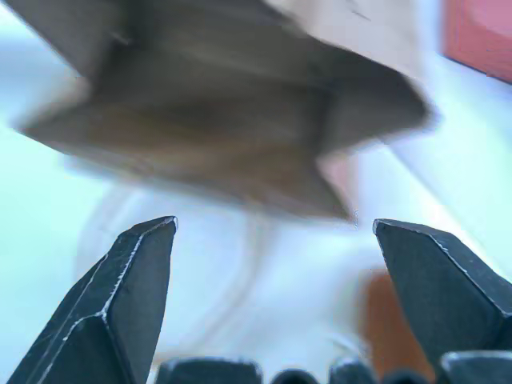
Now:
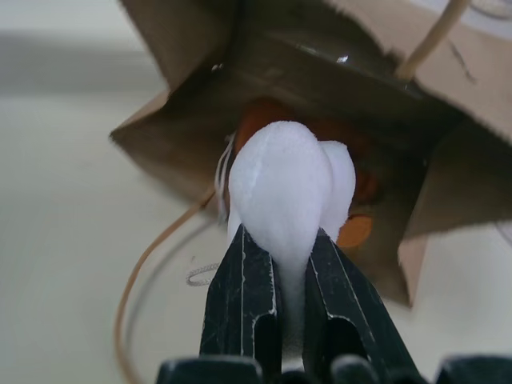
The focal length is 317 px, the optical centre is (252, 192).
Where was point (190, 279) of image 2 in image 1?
hidden
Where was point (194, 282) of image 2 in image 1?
hidden
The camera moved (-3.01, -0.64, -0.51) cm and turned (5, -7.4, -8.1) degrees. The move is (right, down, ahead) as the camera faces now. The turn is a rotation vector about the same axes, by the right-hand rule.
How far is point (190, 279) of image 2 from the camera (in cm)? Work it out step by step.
Match in image 1: hidden, so can't triangulate
Depth: about 18.1 cm
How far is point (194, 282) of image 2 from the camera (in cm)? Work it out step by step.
Match in image 1: hidden, so can't triangulate
Depth: about 18.1 cm
